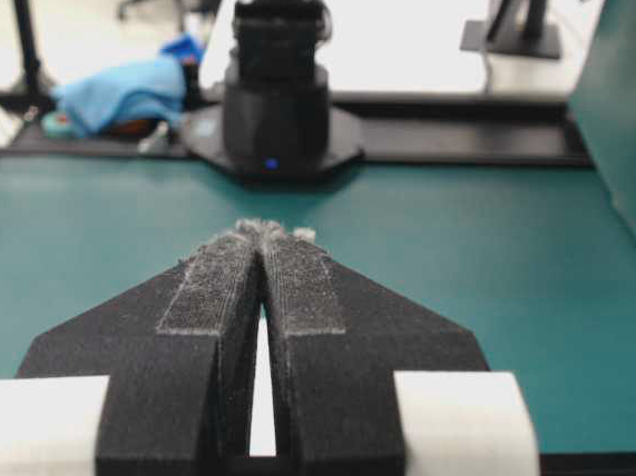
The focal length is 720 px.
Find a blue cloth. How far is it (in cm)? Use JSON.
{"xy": [144, 89], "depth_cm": 88.4}
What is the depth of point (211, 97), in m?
1.01
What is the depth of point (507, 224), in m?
0.74
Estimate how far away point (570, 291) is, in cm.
64.3
